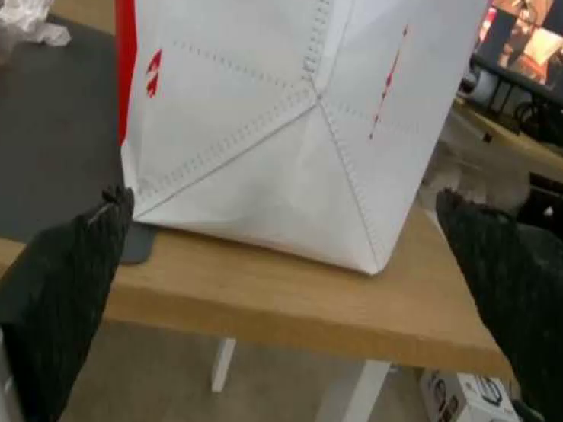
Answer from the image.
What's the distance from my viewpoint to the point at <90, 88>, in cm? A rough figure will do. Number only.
38
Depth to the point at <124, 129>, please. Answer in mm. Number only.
260
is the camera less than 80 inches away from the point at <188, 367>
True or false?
true
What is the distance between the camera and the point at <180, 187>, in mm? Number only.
245
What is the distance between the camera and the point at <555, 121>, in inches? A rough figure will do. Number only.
43
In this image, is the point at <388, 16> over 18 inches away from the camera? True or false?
false
